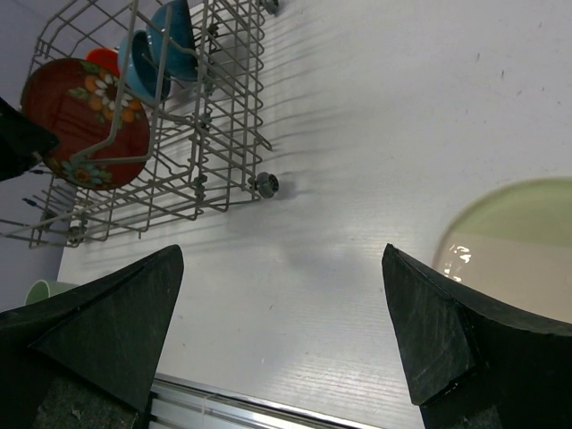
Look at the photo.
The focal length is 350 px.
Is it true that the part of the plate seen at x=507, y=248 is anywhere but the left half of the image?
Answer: Yes.
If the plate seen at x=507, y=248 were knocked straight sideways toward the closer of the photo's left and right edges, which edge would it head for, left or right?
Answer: Right.
